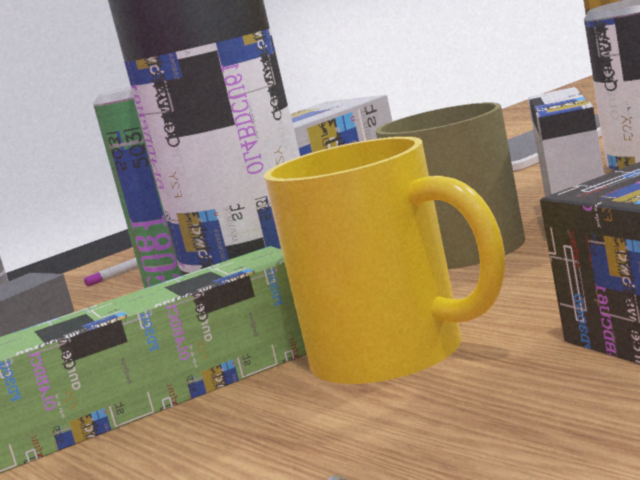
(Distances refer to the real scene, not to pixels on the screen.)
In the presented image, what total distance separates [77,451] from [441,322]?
165 mm

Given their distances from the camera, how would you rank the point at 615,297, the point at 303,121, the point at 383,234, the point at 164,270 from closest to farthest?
the point at 615,297
the point at 383,234
the point at 164,270
the point at 303,121

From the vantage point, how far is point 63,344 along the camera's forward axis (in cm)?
42.9

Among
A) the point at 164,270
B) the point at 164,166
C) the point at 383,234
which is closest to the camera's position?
the point at 383,234

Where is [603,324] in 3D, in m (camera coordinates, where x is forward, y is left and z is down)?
(0.399, -0.112, 0.033)

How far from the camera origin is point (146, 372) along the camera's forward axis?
1.465 ft

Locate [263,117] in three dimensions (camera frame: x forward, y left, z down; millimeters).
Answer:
(496, 28, -60)

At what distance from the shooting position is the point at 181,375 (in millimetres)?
454

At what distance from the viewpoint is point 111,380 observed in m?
0.440

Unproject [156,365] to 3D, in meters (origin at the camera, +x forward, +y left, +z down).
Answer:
(0.448, 0.073, 0.056)

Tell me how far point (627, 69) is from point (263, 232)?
28.4 centimetres

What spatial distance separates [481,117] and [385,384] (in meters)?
0.184

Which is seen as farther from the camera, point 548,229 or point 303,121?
point 303,121

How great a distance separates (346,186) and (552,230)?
85 mm

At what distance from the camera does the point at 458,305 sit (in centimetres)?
42.2

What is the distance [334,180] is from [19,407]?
0.535 ft

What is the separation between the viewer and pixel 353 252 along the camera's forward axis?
0.415 meters

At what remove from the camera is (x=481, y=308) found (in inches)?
16.30

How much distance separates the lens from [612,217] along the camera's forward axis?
1.230ft

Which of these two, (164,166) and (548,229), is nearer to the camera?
(548,229)

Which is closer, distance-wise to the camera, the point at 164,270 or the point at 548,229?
the point at 548,229

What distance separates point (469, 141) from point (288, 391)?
0.183 meters

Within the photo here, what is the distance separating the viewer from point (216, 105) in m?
0.485
